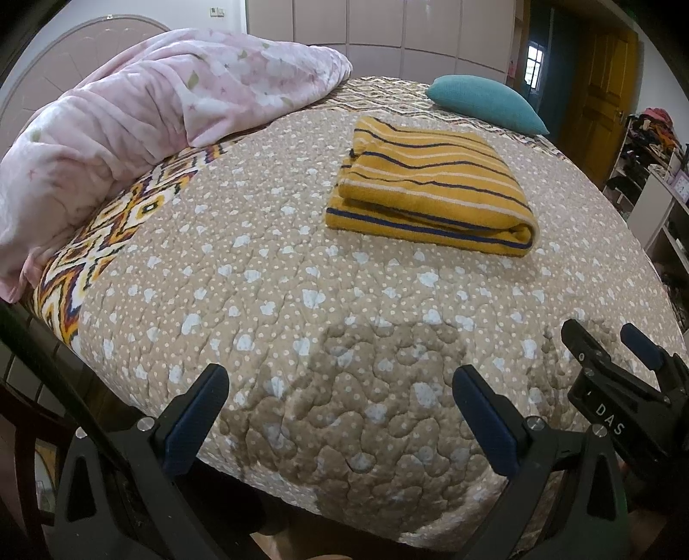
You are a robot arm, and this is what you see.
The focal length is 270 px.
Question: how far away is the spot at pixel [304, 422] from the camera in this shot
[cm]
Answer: Approximately 14.1 centimetres.

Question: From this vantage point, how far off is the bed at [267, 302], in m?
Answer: Around 0.190 metres.

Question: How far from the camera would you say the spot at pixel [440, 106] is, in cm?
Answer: Close to 71.8 centimetres.

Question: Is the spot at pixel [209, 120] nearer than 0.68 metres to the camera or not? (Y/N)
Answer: Y

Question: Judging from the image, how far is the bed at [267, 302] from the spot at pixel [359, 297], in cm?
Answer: Close to 6.9 centimetres.

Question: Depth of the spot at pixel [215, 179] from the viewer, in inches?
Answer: 12.9 inches from the camera.

